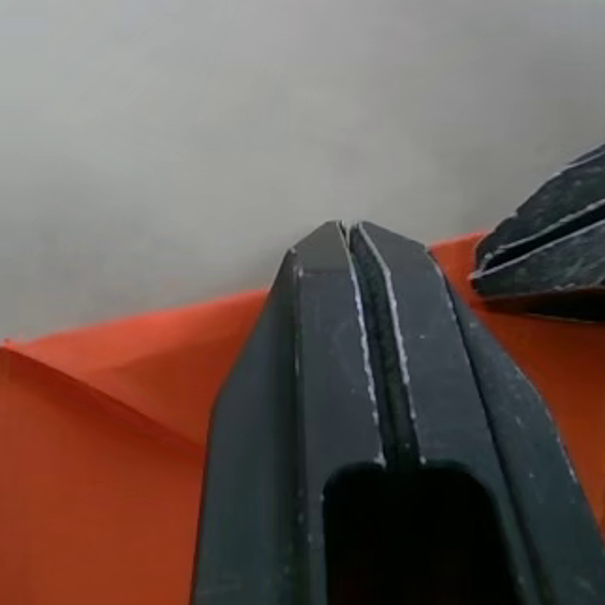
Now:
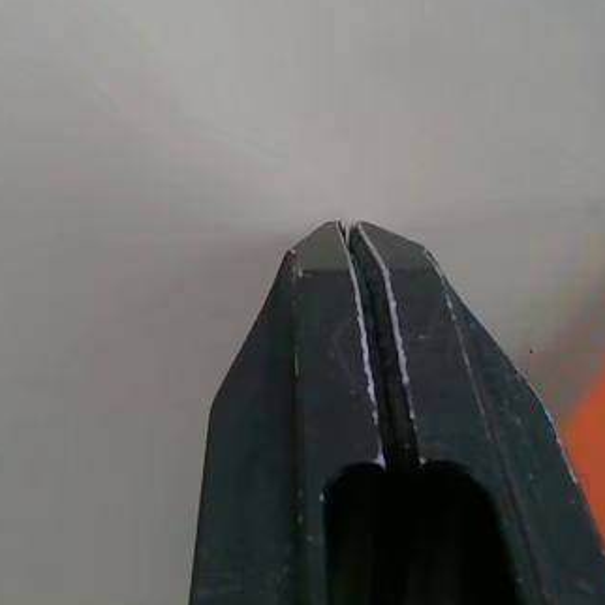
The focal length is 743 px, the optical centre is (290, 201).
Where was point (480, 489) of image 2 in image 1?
on the gripper
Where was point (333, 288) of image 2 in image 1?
on the gripper
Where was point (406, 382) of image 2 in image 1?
on the gripper
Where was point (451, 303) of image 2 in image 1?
on the gripper
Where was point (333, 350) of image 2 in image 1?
on the gripper
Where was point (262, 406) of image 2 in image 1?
on the gripper
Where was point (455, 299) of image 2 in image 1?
on the gripper
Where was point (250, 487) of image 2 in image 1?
on the gripper
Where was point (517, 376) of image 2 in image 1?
on the gripper
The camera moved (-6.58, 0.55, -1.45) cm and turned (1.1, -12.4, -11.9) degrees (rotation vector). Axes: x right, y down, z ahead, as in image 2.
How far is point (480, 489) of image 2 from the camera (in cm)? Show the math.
Match in image 1: it moves with the camera, so can't triangulate
Estimated depth ≈ 5.7 cm
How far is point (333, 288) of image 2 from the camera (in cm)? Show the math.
Match in image 1: it moves with the camera, so can't triangulate
Estimated depth ≈ 7.2 cm
